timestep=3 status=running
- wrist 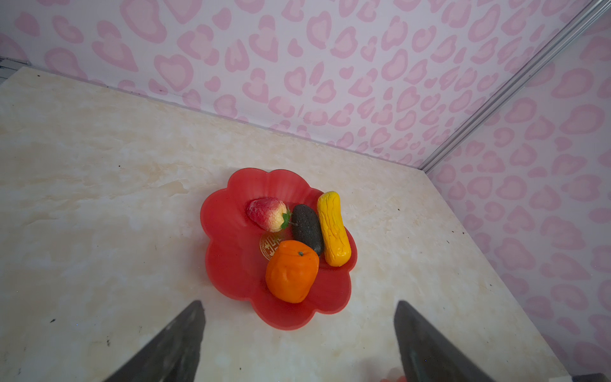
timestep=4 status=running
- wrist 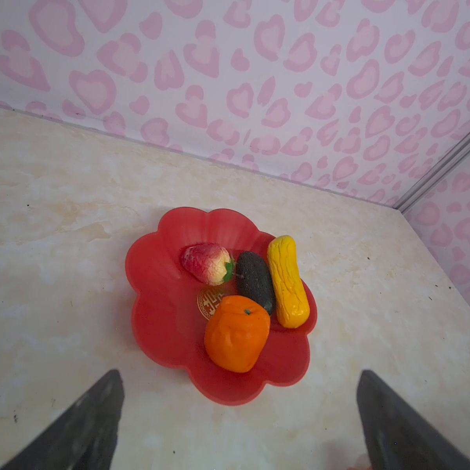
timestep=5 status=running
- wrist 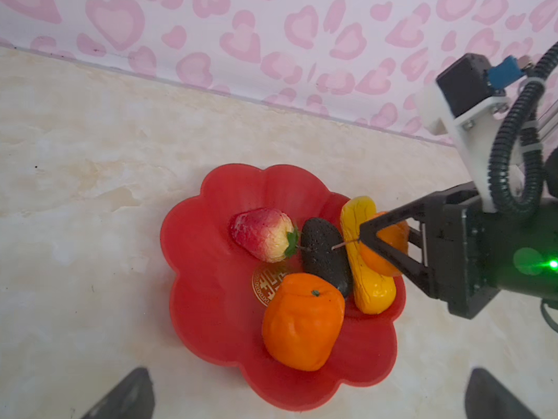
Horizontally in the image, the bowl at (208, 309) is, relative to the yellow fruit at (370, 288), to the left.
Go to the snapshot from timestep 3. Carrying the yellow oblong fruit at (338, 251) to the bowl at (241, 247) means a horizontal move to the left in the frame.
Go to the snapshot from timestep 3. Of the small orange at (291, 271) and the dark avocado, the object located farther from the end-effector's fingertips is the dark avocado.
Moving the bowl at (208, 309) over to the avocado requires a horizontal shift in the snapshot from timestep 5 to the right.
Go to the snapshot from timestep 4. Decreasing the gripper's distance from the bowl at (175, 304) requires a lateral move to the left.
